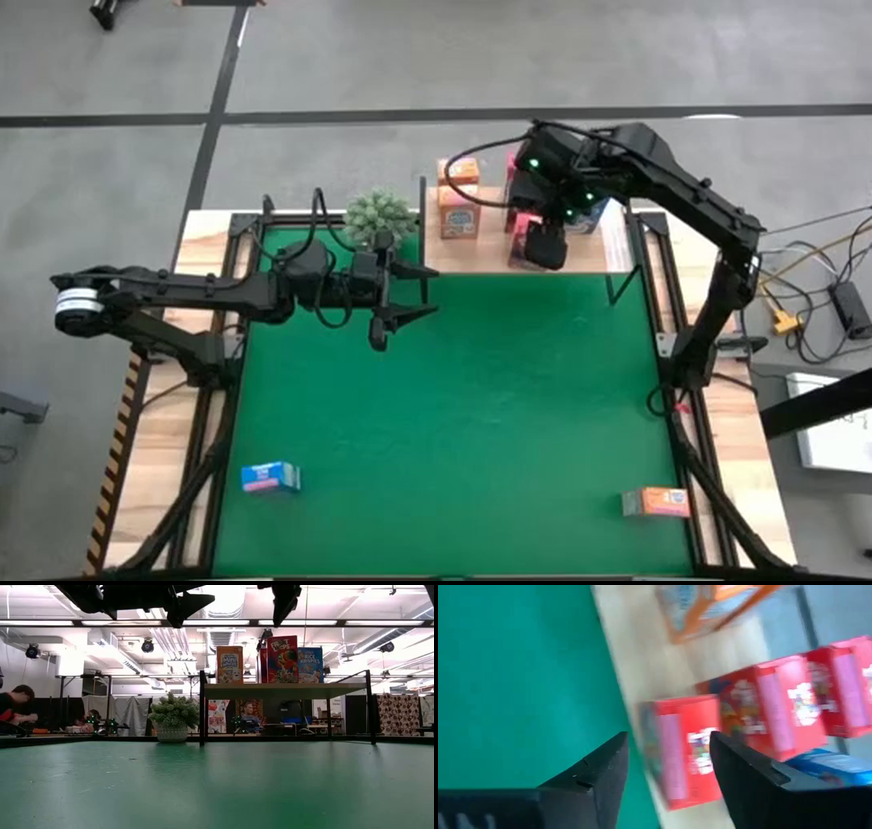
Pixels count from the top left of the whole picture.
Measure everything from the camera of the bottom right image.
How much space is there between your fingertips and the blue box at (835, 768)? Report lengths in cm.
approx. 16.1 centimetres
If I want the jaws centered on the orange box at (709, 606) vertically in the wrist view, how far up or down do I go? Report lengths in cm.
6.8 centimetres up
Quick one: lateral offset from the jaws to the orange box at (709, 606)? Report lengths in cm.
3.0 centimetres right
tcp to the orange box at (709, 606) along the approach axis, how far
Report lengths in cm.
approx. 8.4 centimetres
